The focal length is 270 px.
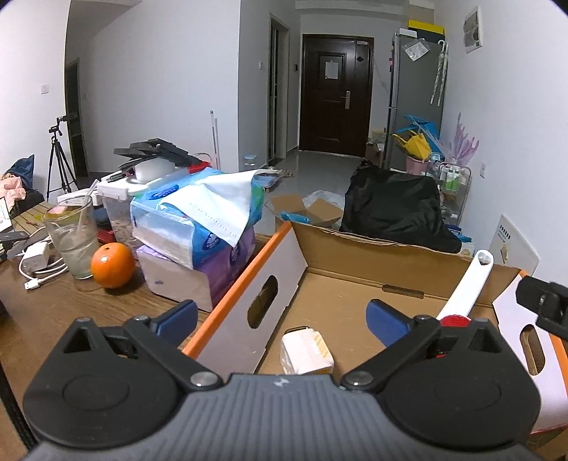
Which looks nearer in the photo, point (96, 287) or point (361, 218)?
point (96, 287)

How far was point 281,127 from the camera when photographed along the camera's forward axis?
3.669m

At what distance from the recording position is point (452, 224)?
1.644 metres

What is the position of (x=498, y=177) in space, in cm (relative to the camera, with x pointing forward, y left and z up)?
(108.4, -119.7, 32.9)

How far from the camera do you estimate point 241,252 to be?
1.129 ft

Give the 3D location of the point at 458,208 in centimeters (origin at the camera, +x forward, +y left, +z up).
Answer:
(159.7, -125.9, 20.1)

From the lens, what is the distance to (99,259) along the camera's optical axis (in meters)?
0.289

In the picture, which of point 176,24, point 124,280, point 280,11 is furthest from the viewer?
point 280,11

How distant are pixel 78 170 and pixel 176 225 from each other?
4532mm

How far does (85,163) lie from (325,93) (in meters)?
4.187

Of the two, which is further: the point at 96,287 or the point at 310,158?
the point at 310,158

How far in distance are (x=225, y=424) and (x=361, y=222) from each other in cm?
128.2

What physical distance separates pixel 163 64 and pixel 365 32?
3.179 meters

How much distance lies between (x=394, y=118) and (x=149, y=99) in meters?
2.712

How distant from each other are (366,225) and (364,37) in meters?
3.896

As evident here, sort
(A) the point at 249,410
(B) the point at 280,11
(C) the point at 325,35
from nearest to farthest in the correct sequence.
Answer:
1. (A) the point at 249,410
2. (B) the point at 280,11
3. (C) the point at 325,35

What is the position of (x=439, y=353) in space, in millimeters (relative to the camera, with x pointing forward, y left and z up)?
(82, -60, -45)

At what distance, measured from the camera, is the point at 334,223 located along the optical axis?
5.373 ft

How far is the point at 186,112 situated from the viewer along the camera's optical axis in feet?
8.128

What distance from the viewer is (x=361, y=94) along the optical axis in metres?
3.826

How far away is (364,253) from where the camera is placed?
32.1 cm

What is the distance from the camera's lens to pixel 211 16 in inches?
74.35

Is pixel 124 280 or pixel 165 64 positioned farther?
pixel 165 64
